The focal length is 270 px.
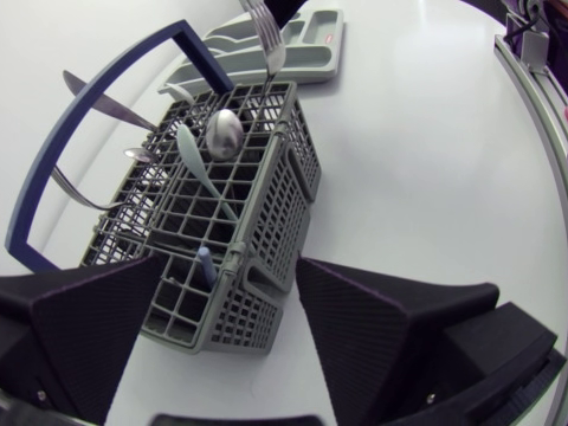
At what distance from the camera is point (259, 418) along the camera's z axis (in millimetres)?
189

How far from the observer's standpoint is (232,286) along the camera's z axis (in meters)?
0.150

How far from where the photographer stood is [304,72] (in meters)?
0.362

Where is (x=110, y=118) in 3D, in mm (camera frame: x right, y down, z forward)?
(-461, -253, 581)

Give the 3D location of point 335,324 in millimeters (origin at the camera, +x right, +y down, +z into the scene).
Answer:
(17, 35, 78)

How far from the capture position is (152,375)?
0.232 metres

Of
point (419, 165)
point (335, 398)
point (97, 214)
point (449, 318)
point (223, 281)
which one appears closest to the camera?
point (449, 318)

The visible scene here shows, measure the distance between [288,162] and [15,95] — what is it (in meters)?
0.620

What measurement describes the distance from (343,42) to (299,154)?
0.364 meters

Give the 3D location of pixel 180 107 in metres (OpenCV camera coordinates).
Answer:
(-0.105, -0.111, 0.249)

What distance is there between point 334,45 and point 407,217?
31.5 cm

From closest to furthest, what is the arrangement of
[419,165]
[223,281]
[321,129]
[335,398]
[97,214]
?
[335,398] → [223,281] → [419,165] → [321,129] → [97,214]

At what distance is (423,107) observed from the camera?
30.6 centimetres

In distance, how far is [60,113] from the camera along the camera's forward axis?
1.437 ft

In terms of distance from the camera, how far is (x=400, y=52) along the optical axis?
0.378 meters

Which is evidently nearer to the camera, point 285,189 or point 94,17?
point 285,189

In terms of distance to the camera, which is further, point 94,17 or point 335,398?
point 94,17

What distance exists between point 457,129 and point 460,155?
42 mm

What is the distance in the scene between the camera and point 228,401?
203mm

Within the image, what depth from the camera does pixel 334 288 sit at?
0.080 metres

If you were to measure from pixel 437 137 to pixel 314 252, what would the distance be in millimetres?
202

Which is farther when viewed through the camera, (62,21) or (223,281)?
(62,21)

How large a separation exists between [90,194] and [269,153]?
1.583ft
